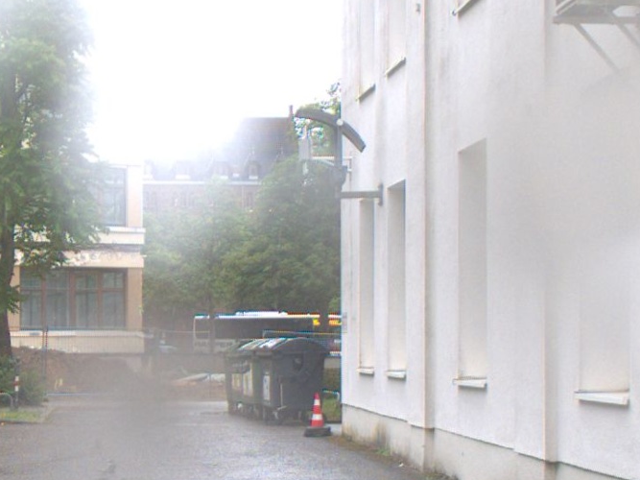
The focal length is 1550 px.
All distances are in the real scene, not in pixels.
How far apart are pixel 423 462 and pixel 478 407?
81.8 inches

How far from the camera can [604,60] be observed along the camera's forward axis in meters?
12.0

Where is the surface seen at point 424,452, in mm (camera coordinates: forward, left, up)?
(17600, -1165, -2272)

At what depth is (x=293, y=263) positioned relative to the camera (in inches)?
2957

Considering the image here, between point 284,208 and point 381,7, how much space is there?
59.6 meters

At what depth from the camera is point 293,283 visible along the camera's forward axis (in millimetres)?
77546

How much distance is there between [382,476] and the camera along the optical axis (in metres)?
17.1

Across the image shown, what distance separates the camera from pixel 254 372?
93.5 feet

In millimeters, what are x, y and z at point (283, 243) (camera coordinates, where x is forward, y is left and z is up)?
(75796, 1787, -168)

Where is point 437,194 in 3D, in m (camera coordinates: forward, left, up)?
(17.55, -1.28, 0.47)

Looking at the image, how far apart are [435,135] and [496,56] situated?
248cm

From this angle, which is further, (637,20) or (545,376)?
(545,376)

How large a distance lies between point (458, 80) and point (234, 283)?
59532 mm

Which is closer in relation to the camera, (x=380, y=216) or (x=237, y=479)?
(x=237, y=479)

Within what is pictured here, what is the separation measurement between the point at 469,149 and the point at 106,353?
50.6m

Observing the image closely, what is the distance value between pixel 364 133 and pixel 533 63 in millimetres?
8611

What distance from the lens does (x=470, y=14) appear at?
16201mm

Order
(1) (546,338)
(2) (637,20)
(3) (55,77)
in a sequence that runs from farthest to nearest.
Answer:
1. (3) (55,77)
2. (1) (546,338)
3. (2) (637,20)

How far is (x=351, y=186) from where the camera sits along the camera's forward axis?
2289 centimetres

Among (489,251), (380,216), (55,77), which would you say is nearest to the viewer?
(489,251)

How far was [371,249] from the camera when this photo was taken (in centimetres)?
2215

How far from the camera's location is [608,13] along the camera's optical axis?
10846 mm

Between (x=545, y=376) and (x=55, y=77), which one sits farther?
(x=55, y=77)
